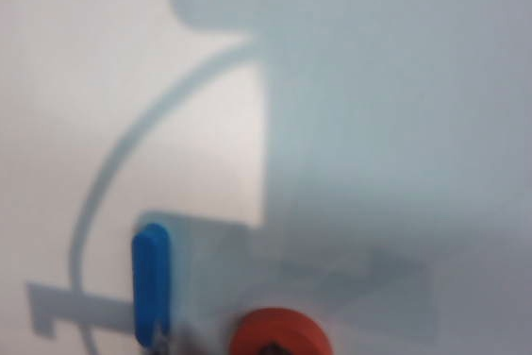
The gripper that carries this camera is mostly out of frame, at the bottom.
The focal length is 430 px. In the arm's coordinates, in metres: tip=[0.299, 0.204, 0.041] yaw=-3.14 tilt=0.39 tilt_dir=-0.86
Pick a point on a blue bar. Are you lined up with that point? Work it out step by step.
Blue bar: at (150, 282)
Spot straight below the gripper: (223, 341)
Gap right in the picture ≈ -0.018 m
Gap up in the picture ≈ 0.012 m
Picture right, in the arm's axes = (cos(yaw), sin(yaw)) = (cos(-3.14), sin(-3.14)) = (-1.000, -0.002)
Picture up, in the arm's axes = (-sin(yaw), cos(yaw)) = (0.002, -1.000)
Move = gap right × picture right + gap up × picture up = -0.018 × (-1.000, -0.002) + 0.012 × (0.002, -1.000) = (0.018, -0.012) m
New position = tip + move = (0.299, 0.204) + (0.018, -0.012) = (0.317, 0.192) m
Length of the move = √(0.018² + (-0.012)²) = 0.022 m
Lined up (within 0.02 m)? 0.022 ≥ 0.02, so no
